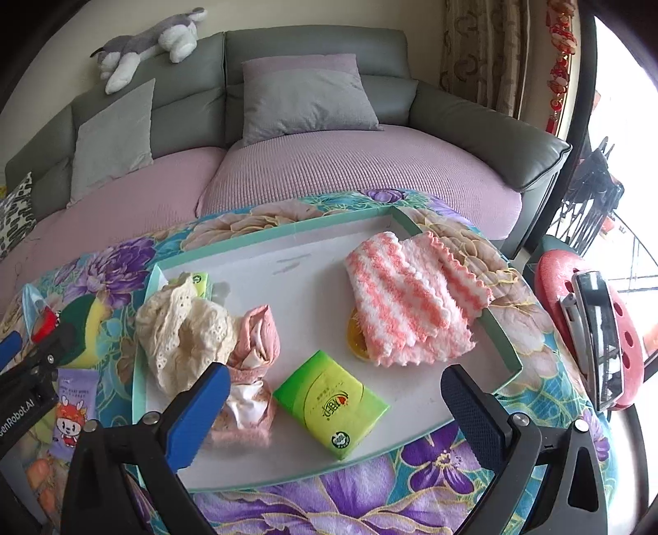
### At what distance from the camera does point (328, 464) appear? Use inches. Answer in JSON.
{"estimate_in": 5.5}

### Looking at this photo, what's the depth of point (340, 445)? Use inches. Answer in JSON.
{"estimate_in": 5.1}

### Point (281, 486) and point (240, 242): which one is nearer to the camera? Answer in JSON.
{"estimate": "point (281, 486)"}

